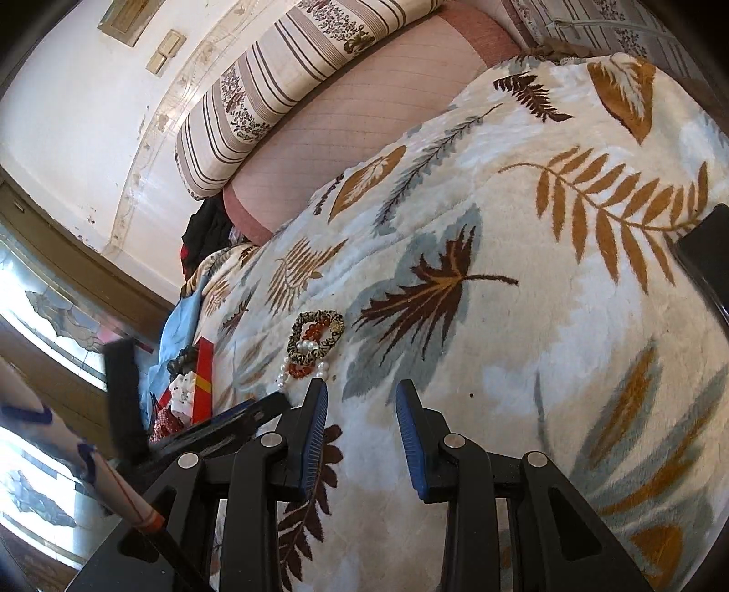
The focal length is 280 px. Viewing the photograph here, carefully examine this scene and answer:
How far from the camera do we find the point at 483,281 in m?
0.168

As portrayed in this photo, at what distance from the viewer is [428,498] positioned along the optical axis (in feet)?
0.213

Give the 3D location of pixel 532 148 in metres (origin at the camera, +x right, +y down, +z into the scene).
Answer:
(0.152, -0.146, 0.180)

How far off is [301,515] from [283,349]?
0.180m

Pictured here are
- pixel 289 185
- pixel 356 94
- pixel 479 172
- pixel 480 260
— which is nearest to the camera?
pixel 480 260

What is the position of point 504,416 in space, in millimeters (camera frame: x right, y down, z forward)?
(70, 50, 117)

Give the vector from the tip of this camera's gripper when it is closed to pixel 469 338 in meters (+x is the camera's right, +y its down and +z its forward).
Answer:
(0.063, -0.022, 0.027)

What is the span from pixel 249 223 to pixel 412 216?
1.729ft

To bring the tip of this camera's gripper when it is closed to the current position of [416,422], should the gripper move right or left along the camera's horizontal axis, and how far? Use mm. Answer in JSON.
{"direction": "right", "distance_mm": 18}

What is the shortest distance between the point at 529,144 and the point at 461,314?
0.180m

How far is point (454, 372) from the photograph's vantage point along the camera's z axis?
15.1 cm

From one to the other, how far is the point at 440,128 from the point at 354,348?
1.091 feet

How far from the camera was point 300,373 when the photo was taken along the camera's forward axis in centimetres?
25.4

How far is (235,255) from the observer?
69.7 centimetres

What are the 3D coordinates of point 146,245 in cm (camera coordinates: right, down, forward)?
(-104.1, -33.5, 104.1)

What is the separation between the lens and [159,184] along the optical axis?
0.801 meters

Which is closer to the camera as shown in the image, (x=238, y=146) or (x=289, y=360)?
(x=289, y=360)

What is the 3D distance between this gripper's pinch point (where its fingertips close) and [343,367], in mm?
89

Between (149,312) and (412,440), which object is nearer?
(412,440)

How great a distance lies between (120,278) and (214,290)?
0.902 metres

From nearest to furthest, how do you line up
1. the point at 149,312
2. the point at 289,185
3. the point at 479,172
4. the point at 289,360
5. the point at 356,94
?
1. the point at 479,172
2. the point at 289,360
3. the point at 356,94
4. the point at 289,185
5. the point at 149,312

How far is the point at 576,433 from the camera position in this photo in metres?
0.086

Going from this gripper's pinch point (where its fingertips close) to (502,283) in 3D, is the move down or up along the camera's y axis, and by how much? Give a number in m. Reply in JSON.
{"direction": "up", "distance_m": 0.056}

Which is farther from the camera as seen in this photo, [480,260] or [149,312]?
[149,312]

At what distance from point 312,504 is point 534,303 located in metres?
0.192

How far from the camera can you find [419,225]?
0.244m

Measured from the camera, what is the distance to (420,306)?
0.198 meters
